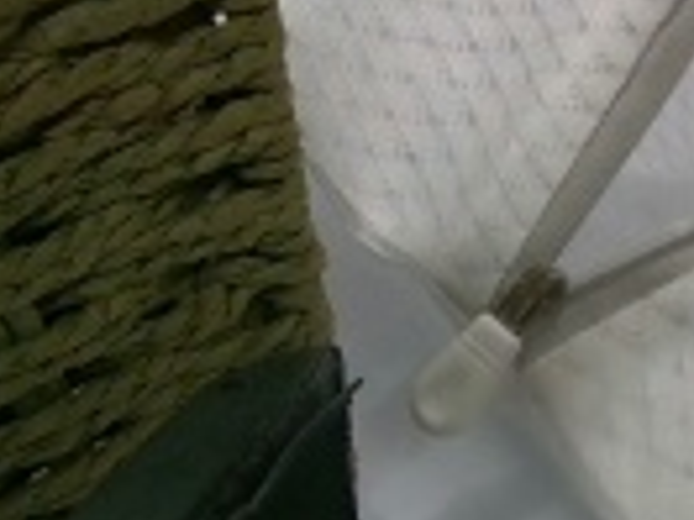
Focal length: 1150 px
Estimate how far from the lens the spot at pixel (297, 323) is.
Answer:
about 13.9 cm
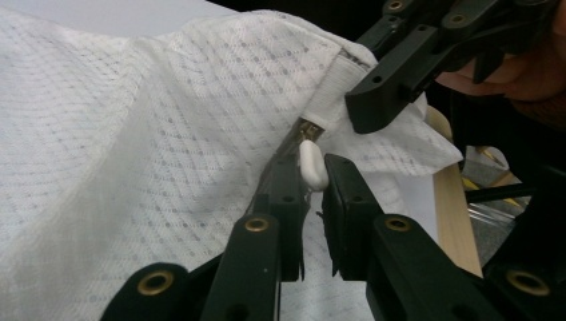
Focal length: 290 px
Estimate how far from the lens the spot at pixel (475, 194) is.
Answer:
about 112.0 cm
